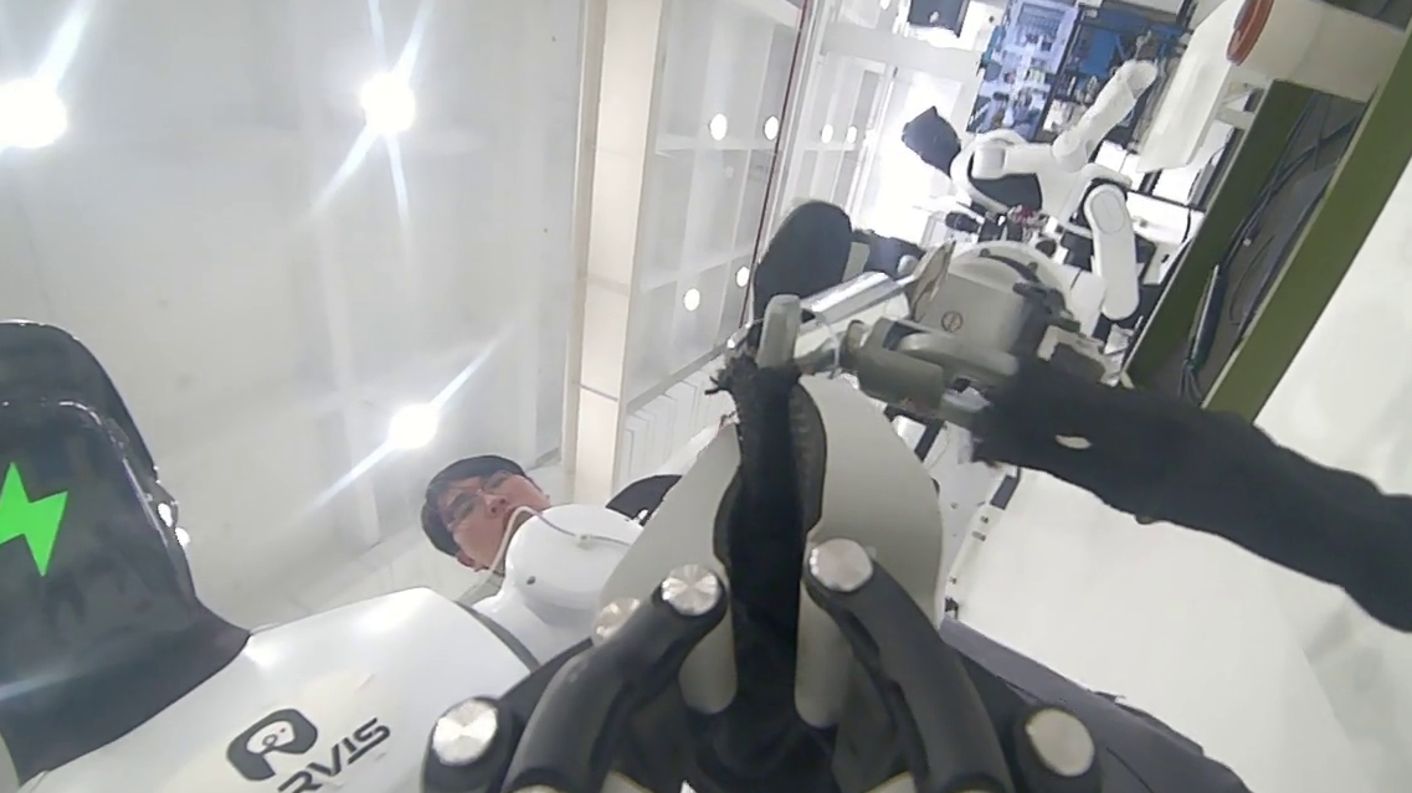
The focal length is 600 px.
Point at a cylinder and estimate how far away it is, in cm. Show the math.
Pixel: (1284, 39)
Opposite edges: (1302, 85), (1328, 4)
Apparent span = √((1328 − 1302)² + (85 − 4)²) = 85 px
Physical span ≈ 7.8 cm
Depth = focal length × physical span ÷ apparent span = 600 × 7.8 ÷ 85 = 55.1 cm
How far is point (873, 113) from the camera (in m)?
6.826
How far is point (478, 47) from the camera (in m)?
4.008
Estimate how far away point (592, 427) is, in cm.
585.1
